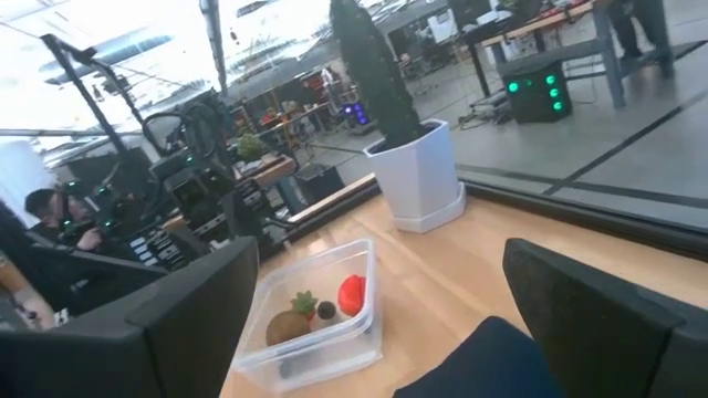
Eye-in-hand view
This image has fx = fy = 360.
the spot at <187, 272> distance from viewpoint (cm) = 7.4
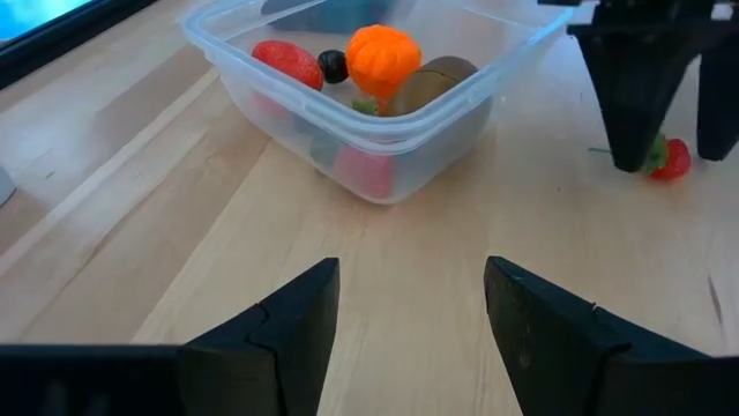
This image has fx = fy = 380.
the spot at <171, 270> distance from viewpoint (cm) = 18.0
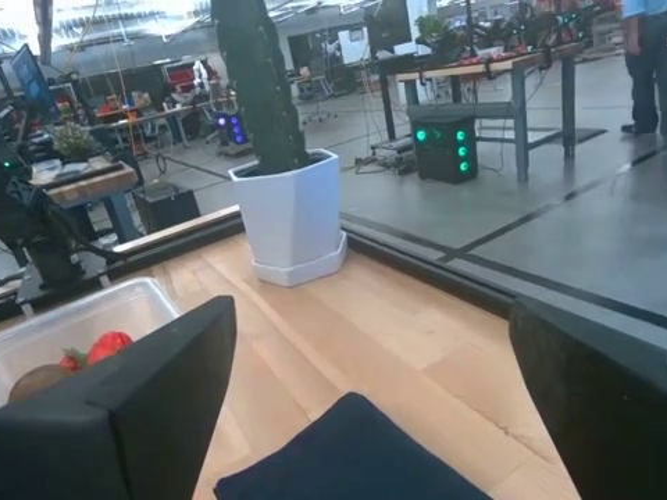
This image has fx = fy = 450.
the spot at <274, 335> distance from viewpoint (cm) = 47.1
